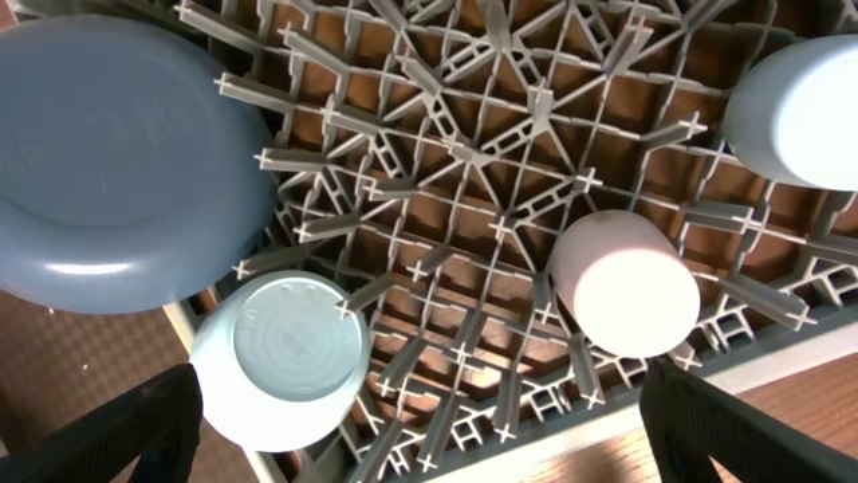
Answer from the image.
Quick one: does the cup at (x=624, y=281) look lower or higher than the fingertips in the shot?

higher

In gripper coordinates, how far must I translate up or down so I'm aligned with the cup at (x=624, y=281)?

3.3 cm down

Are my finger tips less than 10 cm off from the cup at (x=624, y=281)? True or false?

false

